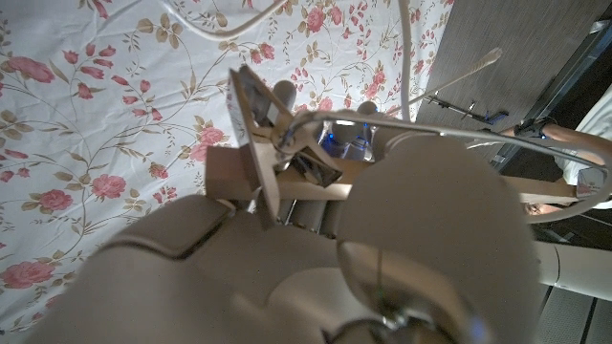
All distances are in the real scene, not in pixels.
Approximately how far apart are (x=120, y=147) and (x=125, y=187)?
0.337 feet

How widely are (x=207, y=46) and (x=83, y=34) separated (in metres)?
0.183

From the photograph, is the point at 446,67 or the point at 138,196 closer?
the point at 138,196

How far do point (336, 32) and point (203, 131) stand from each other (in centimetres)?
42.9

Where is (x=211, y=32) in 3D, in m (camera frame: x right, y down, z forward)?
(-0.199, -0.276, 0.430)

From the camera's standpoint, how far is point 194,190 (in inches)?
23.88

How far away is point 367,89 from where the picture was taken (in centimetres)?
76.7

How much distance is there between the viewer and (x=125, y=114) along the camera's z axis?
0.427 metres

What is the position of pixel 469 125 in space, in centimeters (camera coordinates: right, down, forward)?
(129.9, -40.7, 173.7)

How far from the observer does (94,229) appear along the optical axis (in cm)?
51.9

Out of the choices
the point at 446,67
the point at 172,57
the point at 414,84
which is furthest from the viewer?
the point at 446,67

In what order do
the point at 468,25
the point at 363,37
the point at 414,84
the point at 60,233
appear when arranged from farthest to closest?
the point at 468,25 → the point at 414,84 → the point at 363,37 → the point at 60,233

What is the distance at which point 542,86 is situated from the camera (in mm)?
1378

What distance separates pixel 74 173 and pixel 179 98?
0.822 ft

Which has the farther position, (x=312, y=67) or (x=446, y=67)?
(x=446, y=67)

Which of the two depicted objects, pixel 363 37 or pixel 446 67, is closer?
pixel 363 37

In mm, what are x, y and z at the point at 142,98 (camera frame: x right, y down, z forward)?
(-338, -150, 427)

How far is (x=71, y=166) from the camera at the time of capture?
426 millimetres

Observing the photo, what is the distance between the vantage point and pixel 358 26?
24.05 inches

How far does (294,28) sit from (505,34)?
168.7cm

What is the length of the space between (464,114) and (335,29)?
165.0 centimetres

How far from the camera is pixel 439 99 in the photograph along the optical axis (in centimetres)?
182.1

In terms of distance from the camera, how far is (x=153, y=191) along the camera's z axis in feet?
1.787
